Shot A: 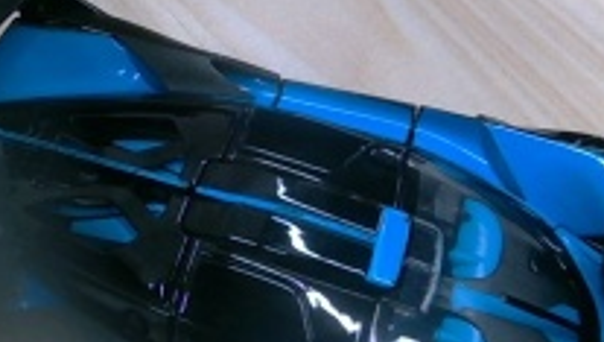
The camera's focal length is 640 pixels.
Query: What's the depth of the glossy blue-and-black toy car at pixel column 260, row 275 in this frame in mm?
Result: 87 millimeters
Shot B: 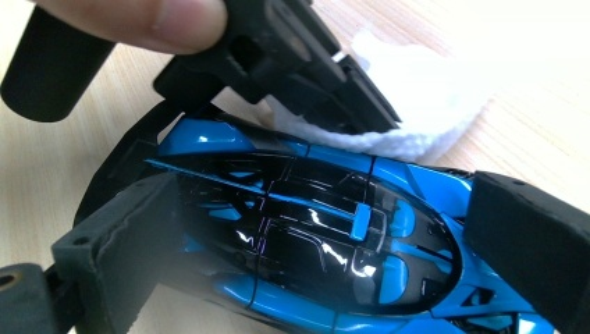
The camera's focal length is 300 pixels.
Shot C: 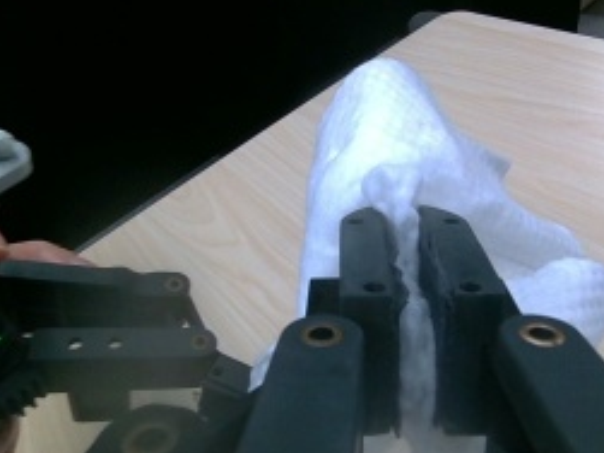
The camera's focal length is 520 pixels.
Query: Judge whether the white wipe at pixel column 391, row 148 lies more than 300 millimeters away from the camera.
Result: no
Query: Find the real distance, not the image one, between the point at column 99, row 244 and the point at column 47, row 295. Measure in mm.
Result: 315 millimeters
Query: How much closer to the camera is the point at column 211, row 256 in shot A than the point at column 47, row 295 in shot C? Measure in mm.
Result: 68 millimeters
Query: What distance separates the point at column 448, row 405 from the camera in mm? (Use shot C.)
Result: 77 millimeters
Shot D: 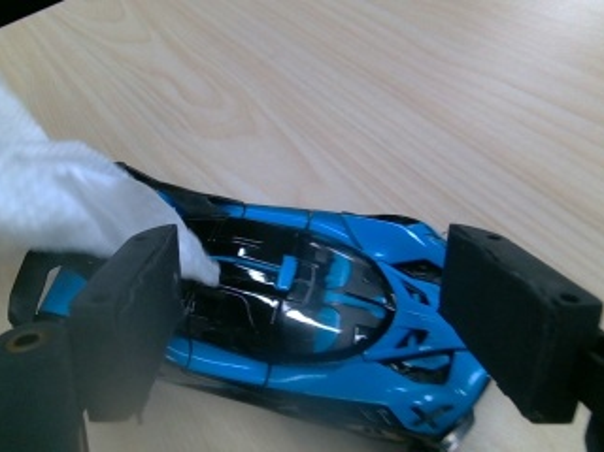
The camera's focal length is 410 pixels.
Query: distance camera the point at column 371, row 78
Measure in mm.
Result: 222 millimeters
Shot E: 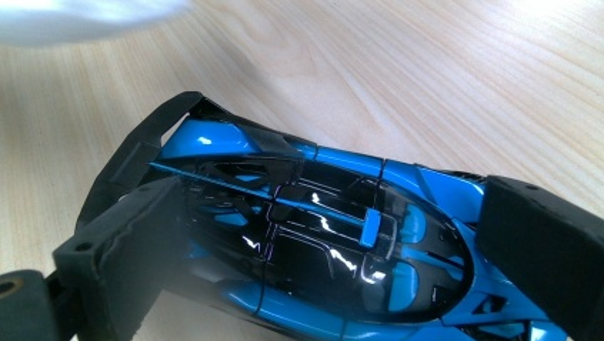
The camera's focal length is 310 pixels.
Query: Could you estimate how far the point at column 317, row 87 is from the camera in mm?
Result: 163 millimeters
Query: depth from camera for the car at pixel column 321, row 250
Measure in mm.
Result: 85 millimeters
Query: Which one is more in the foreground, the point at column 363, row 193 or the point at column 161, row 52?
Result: the point at column 363, row 193
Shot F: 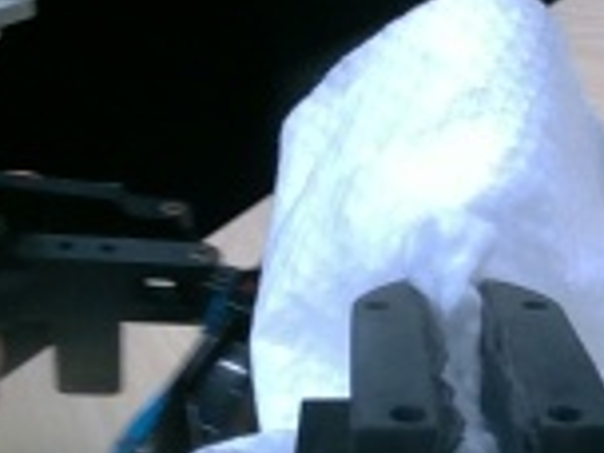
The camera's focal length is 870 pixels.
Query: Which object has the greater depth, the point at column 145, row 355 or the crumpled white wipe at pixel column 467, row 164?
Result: the point at column 145, row 355
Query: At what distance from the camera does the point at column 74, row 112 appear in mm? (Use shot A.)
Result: 106 millimeters
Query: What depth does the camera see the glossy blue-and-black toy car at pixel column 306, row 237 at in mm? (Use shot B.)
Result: 86 millimeters
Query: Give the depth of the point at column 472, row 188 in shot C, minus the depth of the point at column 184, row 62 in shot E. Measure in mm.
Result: -56 millimeters
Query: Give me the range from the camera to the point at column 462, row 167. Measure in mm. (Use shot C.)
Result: 125 millimeters
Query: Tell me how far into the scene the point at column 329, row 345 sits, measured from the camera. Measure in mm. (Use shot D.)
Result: 117 millimeters
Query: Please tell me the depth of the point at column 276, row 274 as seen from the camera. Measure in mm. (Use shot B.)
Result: 86 millimeters
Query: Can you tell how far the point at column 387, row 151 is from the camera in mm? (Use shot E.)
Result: 140 millimeters
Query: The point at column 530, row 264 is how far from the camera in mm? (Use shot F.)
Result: 116 millimeters
